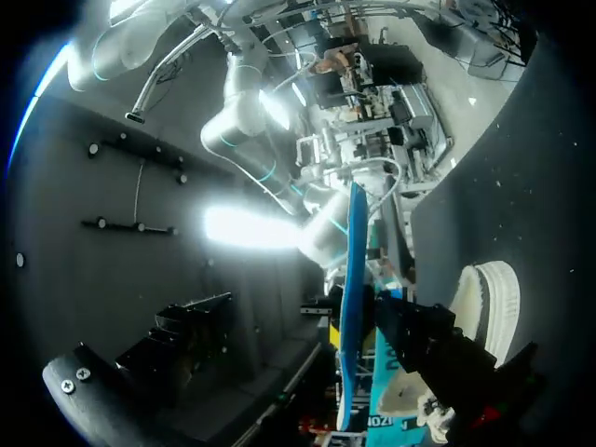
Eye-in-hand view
Is point (417, 283) in excess of 30 cm from the lens? (Y/N)
Y
Give the depth of point (425, 173) relative to the camera. A rough figure will do. Tell me briefly.
The scene depth at point (425, 173) is 216 cm.
I need to know which is nearer the camera, point (250, 255) or point (212, 256). Answer in a sentence.
When point (250, 255) and point (212, 256) are compared by distance to the camera, the closer is point (212, 256).
whether point (392, 102) is farther from the viewer than point (386, 325)
(Y/N)
Y
How far is point (138, 276) from me, looking through this camera? A rough figure will do. Tell me briefly.
Measured from the camera, point (138, 276) is 166 cm away.
